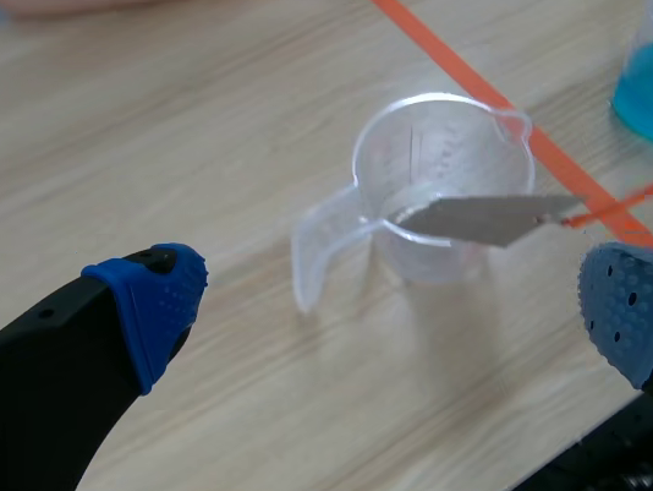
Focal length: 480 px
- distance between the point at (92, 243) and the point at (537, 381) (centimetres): 31.4
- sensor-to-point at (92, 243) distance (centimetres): 35.8
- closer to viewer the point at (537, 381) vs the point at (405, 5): point at (537, 381)
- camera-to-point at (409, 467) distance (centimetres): 25.9
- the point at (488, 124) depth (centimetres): 25.9
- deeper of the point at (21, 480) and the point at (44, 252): point at (44, 252)
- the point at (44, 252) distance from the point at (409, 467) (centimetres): 29.2
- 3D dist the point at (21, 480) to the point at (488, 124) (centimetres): 25.2
